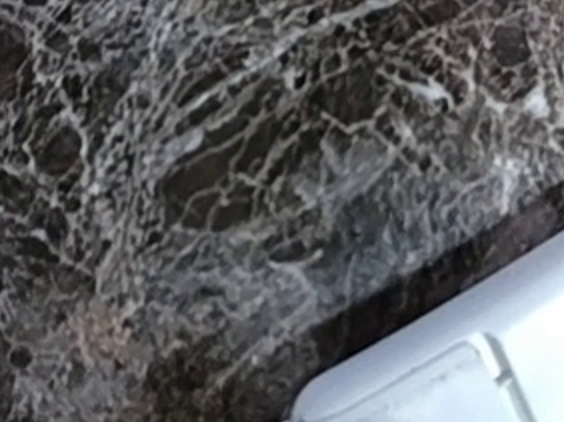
distance point (249,391) and point (337,215)
Measure in centimeters.
3.2 centimeters
How far from the camera would you say point (259,315) is (centimeters)?
11.0 centimeters
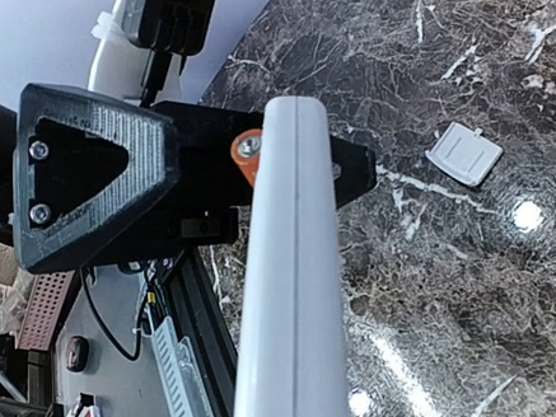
distance point (1,78) and point (201,262)
Measure in centimeters.
45.0 centimeters
How far from the camera would you say point (201,262) is (centimeters)?
49.2 centimeters
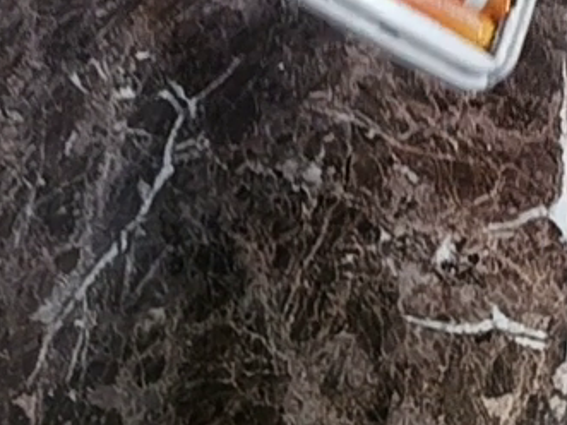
distance point (19,235) and point (365,29)
Measure in centimeters.
28.3 centimeters
How far from the camera would you say point (84,266) is (centimeters)?
31.6 centimeters
